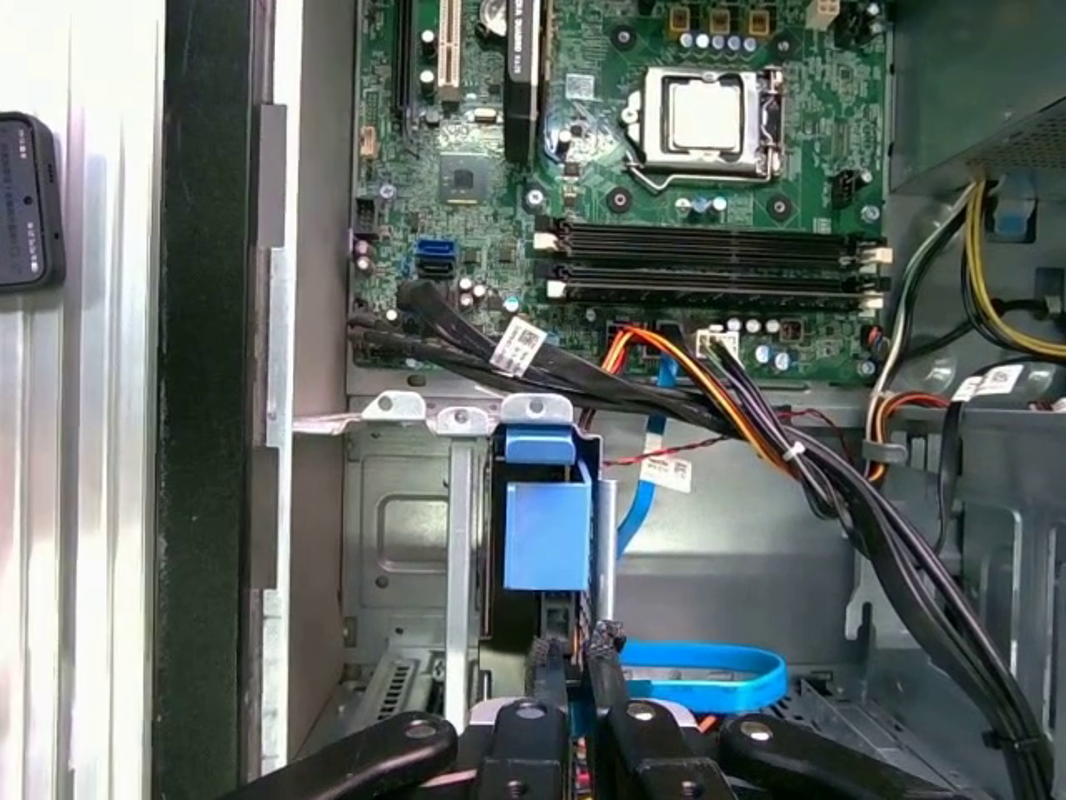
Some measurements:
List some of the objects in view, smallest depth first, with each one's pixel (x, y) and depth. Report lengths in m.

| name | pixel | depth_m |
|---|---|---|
| blue plastic drive bracket | [548, 525] | 0.160 |
| blue plastic strap | [762, 680] | 0.180 |
| black cable bundle | [931, 605] | 0.205 |
| blue plastic strap | [642, 504] | 0.260 |
| black memory slot | [583, 284] | 0.277 |
| black memory slot | [403, 97] | 0.287 |
| black memory slot | [583, 242] | 0.288 |
| green motherboard | [432, 162] | 0.296 |
| cpu processor | [698, 122] | 0.297 |

